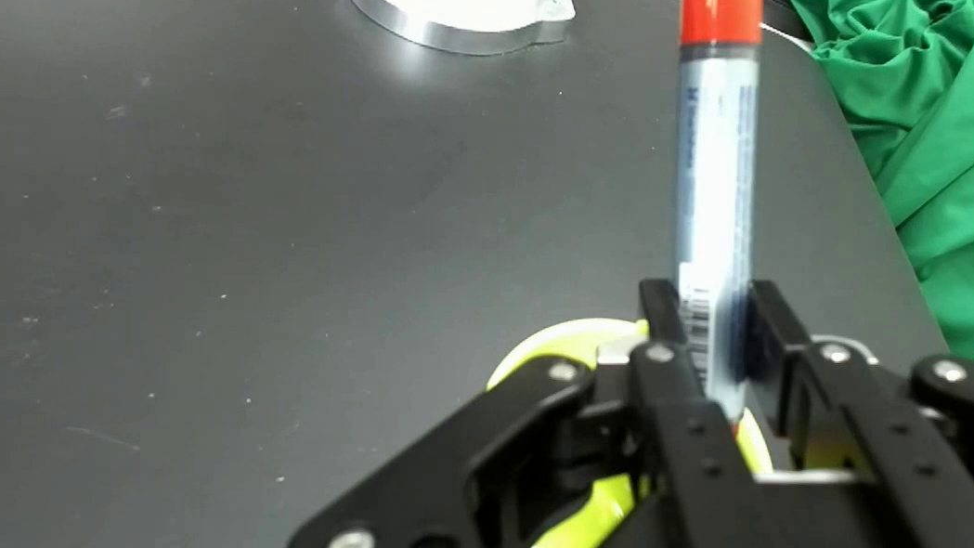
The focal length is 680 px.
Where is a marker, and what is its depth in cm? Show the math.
Position in the image: (720, 300)
Opposite edges: (678, 164), (753, 166)
Span in pixels = sqrt((753 - 678)^2 + (166 - 164)^2) = 75 px
True span: about 1.7 cm
Distance = focal length * true span / span in pixels = 680 * 1.7 / 75 = 15.4 cm
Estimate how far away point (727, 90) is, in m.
0.151
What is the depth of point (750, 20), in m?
0.150
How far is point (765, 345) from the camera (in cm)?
15.0
